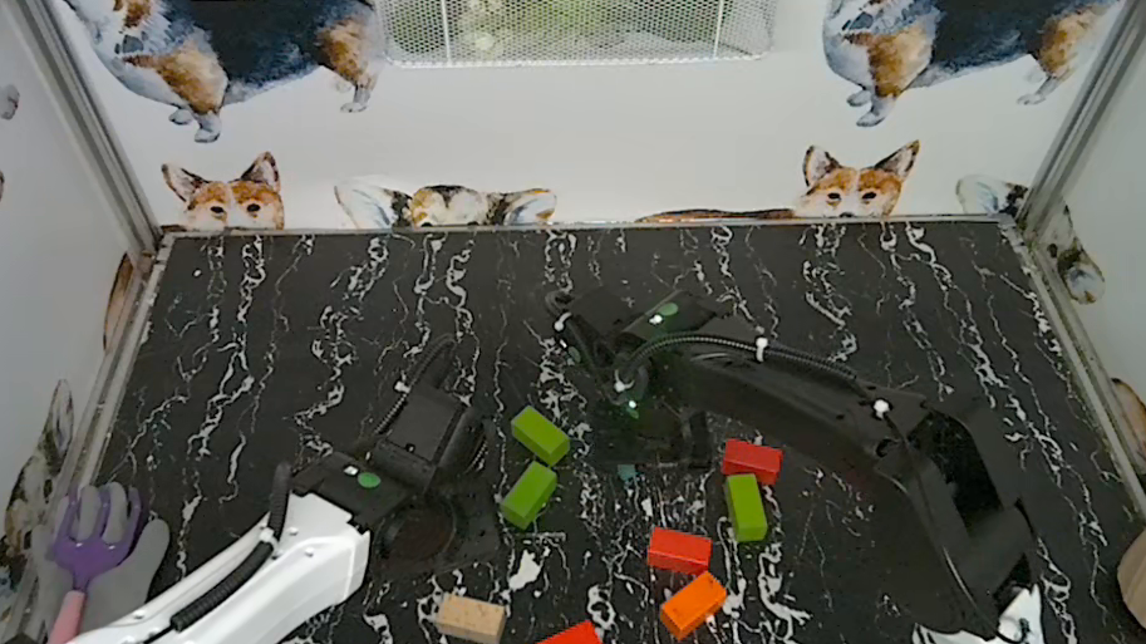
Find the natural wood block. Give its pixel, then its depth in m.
(476, 620), 0.878 m
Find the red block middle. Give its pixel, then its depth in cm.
(674, 551), 92.6 cm
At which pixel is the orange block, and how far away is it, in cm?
(696, 605), 88.7 cm
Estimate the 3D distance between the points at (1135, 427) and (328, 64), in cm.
103.9
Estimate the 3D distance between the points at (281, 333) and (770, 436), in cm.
69.9
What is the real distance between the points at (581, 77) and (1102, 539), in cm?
75.3
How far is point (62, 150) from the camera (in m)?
1.103
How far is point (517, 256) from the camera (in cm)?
121.9
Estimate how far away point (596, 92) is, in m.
1.135
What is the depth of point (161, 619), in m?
0.482
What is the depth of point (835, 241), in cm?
122.9
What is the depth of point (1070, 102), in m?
1.145
